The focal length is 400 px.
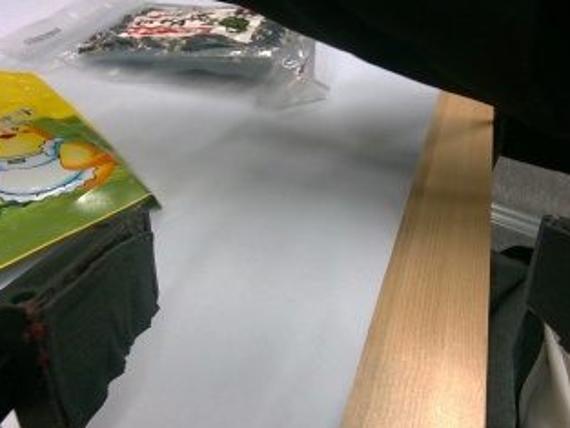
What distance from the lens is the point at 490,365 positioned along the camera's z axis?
0.652 feet

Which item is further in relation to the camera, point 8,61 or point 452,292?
point 8,61

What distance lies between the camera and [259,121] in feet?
0.953

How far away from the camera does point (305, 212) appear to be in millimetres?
222

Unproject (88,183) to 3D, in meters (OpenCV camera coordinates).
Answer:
(-0.096, -0.015, 0.198)

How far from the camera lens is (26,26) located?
36.7 cm

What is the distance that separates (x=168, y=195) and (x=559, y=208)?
135.0 cm

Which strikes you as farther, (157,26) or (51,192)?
(157,26)

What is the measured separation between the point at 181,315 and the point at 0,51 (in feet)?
1.013

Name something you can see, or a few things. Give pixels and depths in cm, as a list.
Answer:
- green bag [0,188]: 18.5 cm
- seaweed pack [181,31]: 33.2 cm

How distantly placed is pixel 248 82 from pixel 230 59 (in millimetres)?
33

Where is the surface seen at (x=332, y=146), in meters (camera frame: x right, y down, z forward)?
(0.033, -0.047, 0.273)

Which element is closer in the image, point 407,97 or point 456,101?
point 407,97

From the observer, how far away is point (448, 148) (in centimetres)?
32.1

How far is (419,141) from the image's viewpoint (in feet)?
0.941

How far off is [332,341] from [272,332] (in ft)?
0.084

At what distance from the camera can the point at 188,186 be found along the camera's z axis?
0.231m

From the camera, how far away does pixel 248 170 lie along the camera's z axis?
0.246 meters
